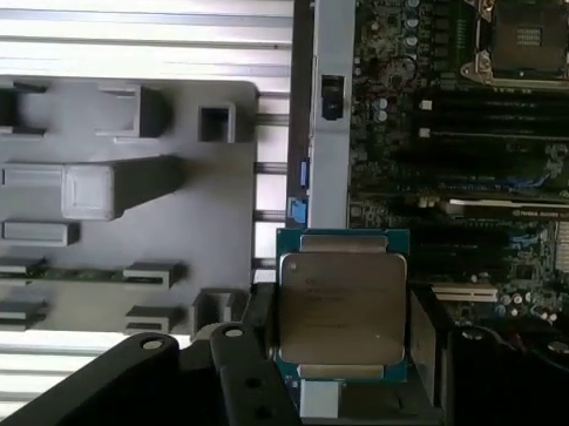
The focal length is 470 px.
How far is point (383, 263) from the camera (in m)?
0.156
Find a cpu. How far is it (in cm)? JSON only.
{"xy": [340, 306], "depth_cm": 15.6}
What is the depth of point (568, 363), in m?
0.100
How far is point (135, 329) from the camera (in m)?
0.358
